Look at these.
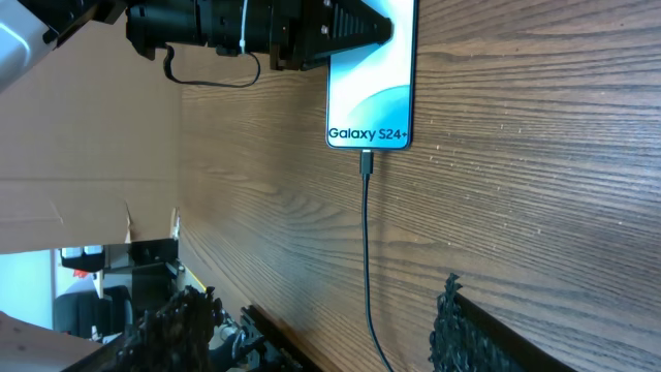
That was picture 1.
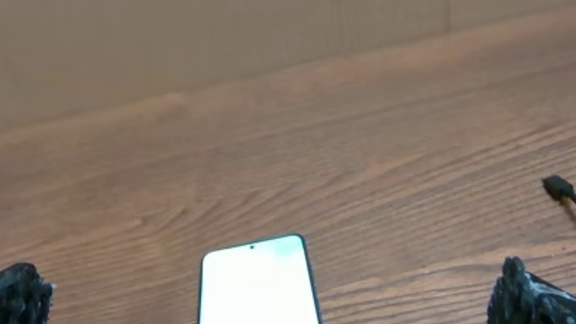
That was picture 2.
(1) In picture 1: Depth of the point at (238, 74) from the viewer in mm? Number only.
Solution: 568
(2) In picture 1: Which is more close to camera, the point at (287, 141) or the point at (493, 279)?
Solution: point at (493, 279)
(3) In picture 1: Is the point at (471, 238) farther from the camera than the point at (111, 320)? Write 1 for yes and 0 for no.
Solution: 0
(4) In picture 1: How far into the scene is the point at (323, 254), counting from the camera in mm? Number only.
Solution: 402
